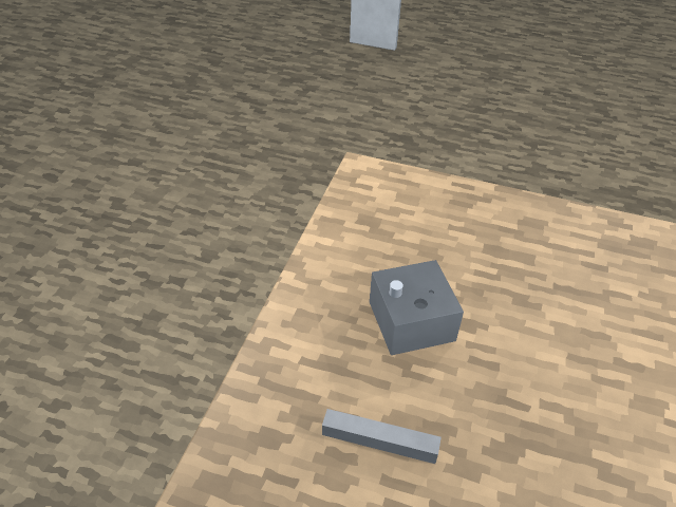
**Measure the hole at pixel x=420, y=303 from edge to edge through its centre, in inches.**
0.6

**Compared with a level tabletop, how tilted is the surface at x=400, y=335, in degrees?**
90

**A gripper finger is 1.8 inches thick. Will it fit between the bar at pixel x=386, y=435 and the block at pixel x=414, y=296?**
yes

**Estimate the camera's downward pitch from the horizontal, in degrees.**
45

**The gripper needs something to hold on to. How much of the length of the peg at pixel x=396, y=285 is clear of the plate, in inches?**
0.5

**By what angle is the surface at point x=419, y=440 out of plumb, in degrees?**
90

